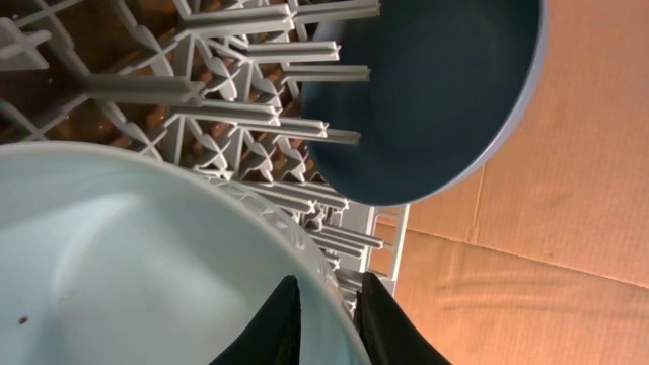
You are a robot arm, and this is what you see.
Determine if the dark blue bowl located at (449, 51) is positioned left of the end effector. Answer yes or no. No.
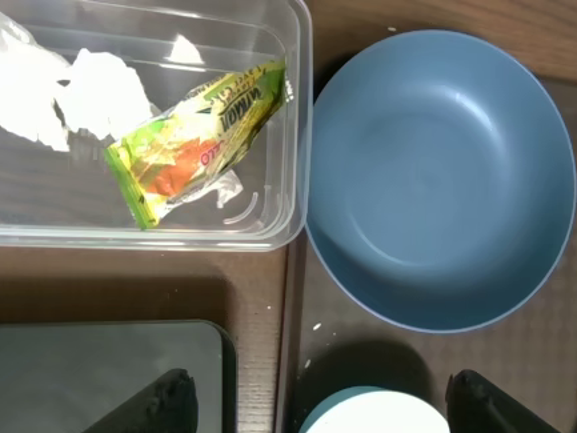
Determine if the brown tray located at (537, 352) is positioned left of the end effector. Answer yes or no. No.
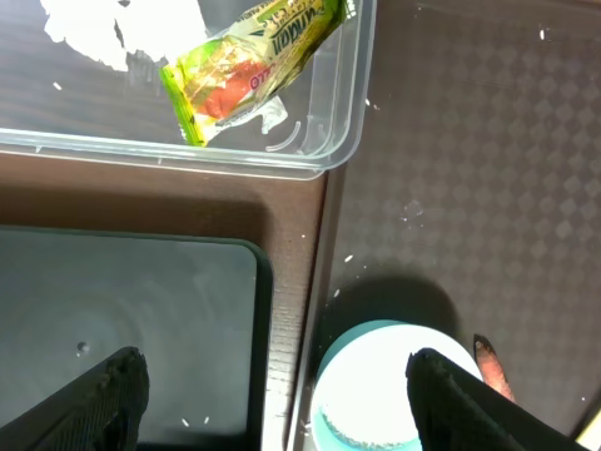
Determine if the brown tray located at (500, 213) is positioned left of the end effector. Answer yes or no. No.
